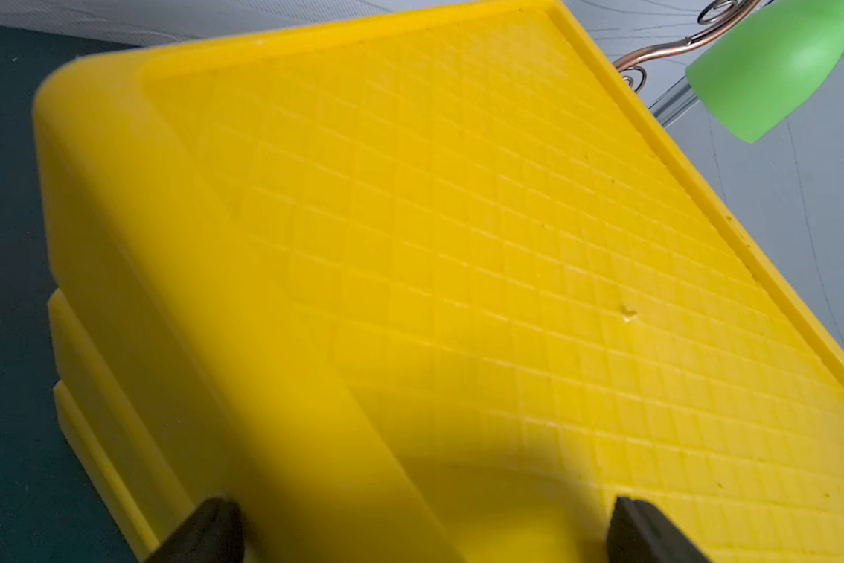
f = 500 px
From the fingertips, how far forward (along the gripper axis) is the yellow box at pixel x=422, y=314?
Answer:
around 2.6 centimetres
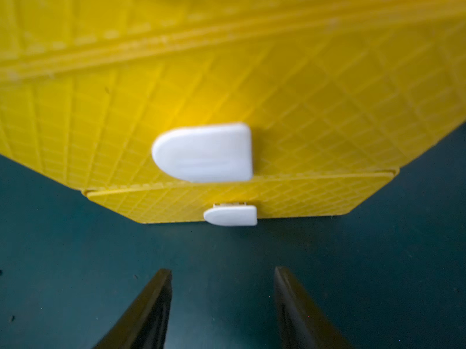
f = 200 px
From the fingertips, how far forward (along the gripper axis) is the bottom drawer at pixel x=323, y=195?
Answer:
around 4.3 centimetres
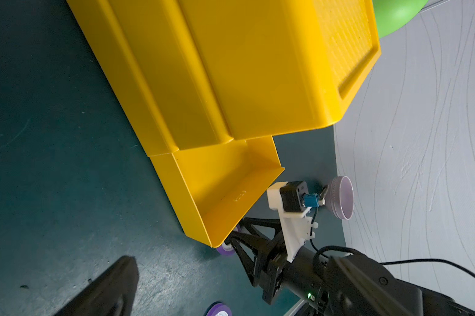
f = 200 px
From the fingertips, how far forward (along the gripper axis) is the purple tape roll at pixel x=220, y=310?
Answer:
around 11.0 centimetres
